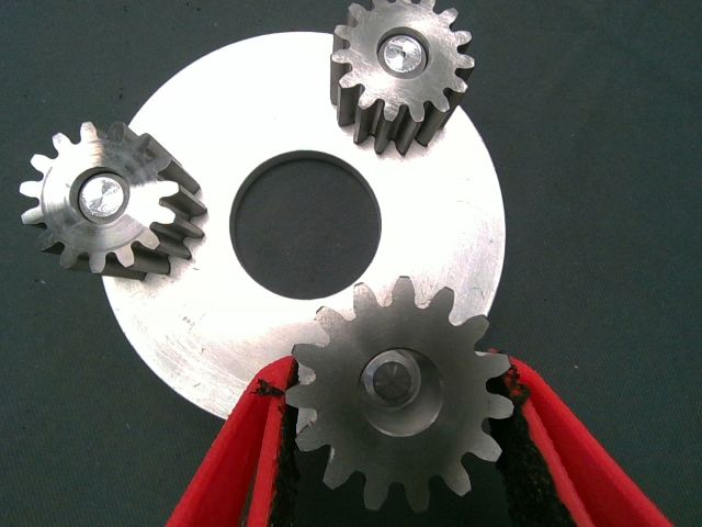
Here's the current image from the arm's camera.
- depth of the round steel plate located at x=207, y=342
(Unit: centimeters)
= 13.9
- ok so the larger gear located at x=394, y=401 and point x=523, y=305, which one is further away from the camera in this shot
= point x=523, y=305
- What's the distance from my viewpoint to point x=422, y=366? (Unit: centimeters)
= 8.3
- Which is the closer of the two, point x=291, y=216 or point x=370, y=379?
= point x=370, y=379
